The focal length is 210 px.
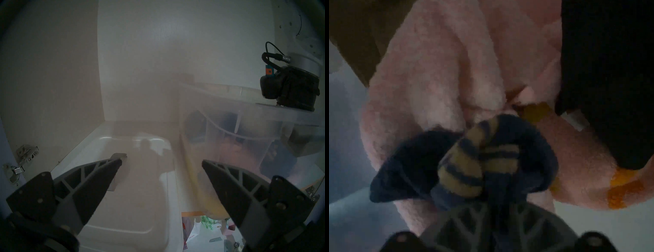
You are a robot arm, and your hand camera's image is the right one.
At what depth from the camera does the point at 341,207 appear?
21.4 cm

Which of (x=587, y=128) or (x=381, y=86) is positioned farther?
(x=587, y=128)

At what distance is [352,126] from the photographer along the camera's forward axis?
207 millimetres

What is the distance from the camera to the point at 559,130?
16.4 cm

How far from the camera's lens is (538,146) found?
11.1cm

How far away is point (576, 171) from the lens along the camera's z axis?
0.535ft

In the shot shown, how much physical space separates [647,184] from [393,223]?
10.29 inches

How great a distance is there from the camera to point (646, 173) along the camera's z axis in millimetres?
159

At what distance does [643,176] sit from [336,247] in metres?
0.343

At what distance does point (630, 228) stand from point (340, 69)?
0.407 meters

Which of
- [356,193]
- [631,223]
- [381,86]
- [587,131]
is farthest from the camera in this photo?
[631,223]

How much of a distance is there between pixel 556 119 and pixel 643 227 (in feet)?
0.820

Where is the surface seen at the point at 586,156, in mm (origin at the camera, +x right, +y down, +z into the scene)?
(75, 24, 160)

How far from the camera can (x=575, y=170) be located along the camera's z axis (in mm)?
163

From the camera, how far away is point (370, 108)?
12.0 centimetres

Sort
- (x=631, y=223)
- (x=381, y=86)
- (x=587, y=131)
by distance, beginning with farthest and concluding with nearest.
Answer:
(x=631, y=223) → (x=587, y=131) → (x=381, y=86)

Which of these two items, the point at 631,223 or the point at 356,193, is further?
the point at 631,223

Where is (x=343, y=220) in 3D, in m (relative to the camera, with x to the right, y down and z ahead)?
(-0.172, 0.107, 0.217)

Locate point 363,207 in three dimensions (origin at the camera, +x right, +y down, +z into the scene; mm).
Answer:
(-143, 90, 218)

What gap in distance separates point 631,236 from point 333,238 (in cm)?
39.8

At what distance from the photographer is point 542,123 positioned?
0.543 feet

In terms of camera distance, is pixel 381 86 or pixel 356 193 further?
pixel 356 193
